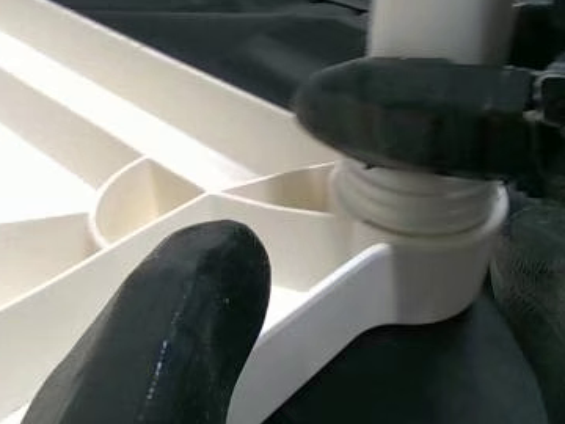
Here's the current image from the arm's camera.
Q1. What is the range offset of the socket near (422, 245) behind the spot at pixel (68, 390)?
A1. 109 mm

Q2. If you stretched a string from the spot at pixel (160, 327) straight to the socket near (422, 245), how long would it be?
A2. 117 mm

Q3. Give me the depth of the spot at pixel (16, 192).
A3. 238 mm

